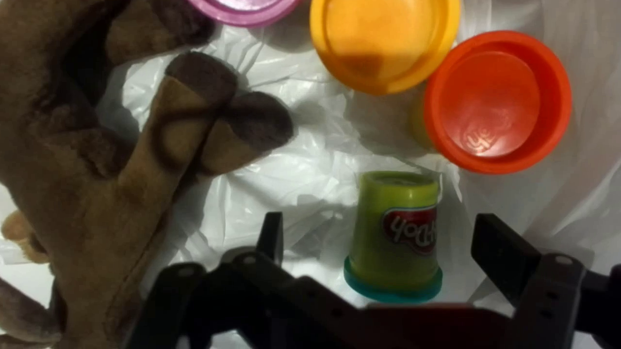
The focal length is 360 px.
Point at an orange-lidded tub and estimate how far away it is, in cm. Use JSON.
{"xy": [384, 40], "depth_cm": 12.6}
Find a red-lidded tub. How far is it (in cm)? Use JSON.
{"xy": [490, 104], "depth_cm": 13.2}
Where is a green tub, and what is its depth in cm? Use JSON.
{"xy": [397, 233], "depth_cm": 16.2}
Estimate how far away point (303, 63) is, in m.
0.18
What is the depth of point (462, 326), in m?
0.09
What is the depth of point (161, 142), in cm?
15.6
